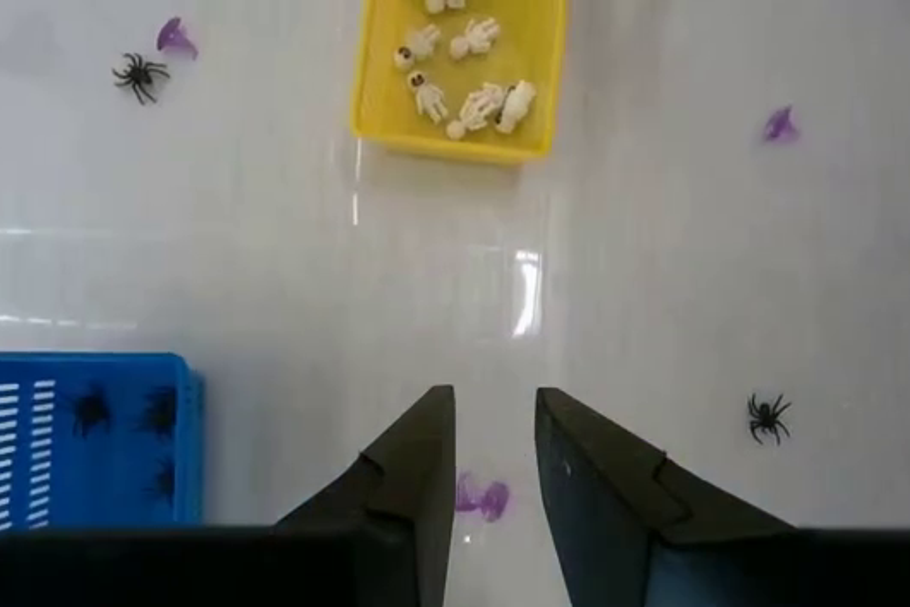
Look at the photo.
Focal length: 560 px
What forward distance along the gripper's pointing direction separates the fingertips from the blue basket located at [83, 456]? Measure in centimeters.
~19.0 cm

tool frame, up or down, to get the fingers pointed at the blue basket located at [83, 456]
Down

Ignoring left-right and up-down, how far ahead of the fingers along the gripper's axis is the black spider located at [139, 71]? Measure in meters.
~0.289 m

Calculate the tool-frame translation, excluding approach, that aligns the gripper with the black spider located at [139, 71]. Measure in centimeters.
21.0 cm to the left, then 8.2 cm up

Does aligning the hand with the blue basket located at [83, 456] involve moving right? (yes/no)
No

